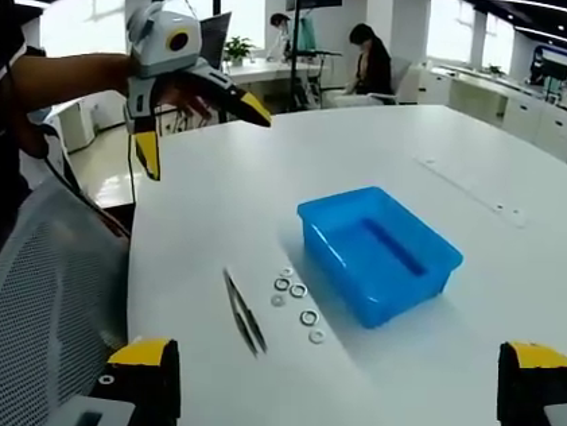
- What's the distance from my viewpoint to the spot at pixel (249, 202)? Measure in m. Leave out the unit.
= 0.46
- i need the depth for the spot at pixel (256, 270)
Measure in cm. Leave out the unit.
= 33
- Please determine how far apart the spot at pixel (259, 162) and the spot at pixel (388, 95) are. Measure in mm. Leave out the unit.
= 1981
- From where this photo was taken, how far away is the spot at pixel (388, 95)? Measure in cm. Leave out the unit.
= 211
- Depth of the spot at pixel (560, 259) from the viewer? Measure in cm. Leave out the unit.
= 28
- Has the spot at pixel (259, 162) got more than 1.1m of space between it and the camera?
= no
